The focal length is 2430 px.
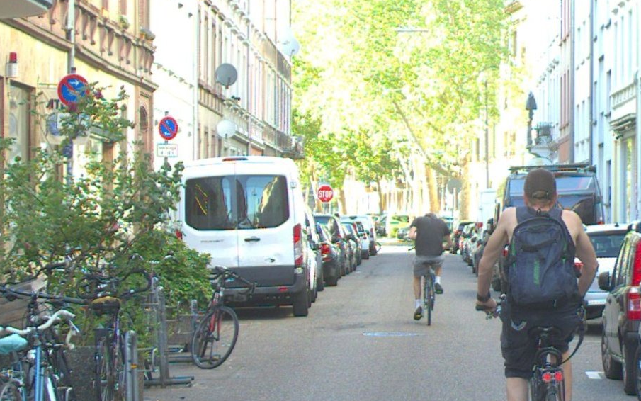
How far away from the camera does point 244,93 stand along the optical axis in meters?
75.6

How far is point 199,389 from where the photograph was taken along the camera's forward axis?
72.4 ft

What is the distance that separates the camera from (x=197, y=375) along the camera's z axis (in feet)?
79.1

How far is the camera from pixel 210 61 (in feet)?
218

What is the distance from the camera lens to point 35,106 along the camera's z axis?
1569 inches
